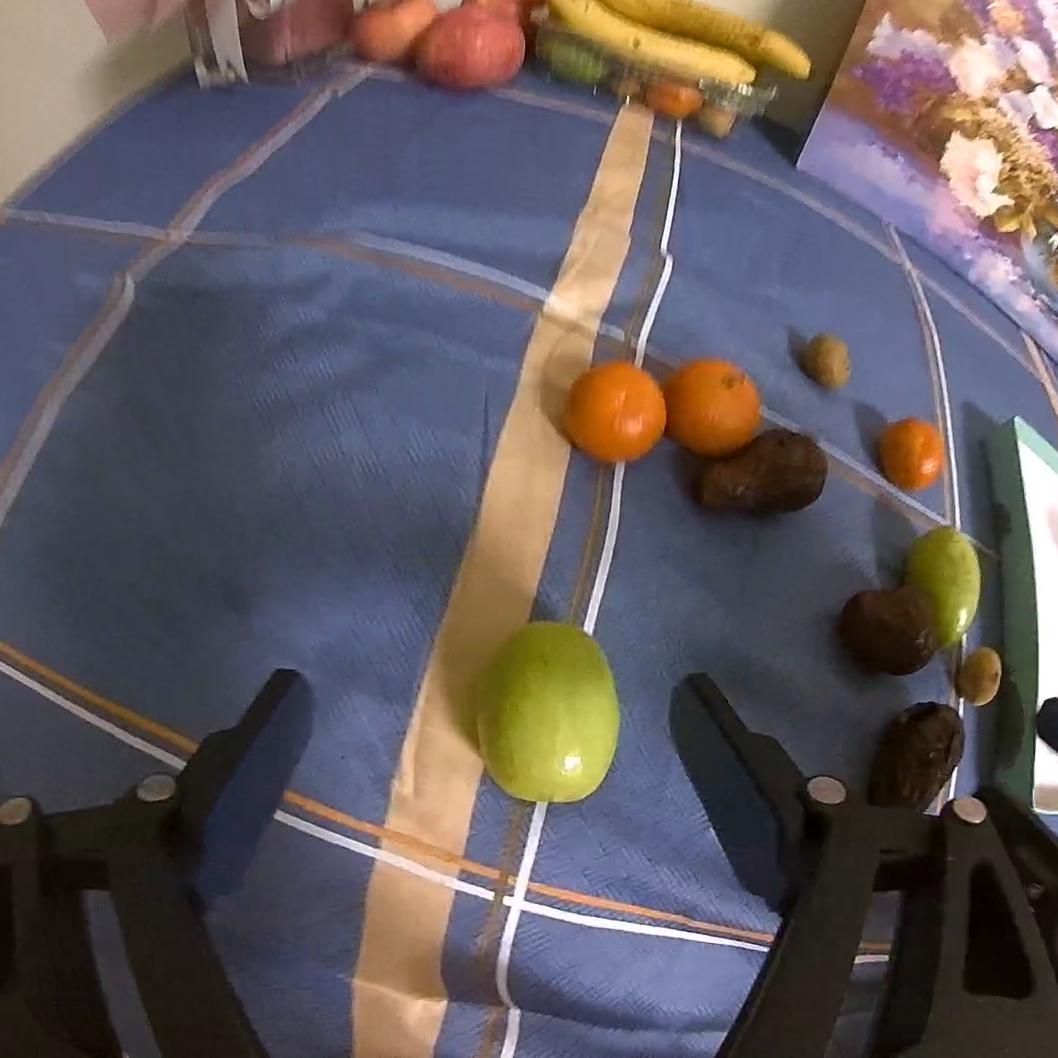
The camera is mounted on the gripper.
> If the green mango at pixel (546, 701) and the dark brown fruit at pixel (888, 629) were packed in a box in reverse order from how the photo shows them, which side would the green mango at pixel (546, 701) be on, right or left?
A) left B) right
B)
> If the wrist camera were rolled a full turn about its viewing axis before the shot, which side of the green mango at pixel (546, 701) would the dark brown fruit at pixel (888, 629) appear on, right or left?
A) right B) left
A)
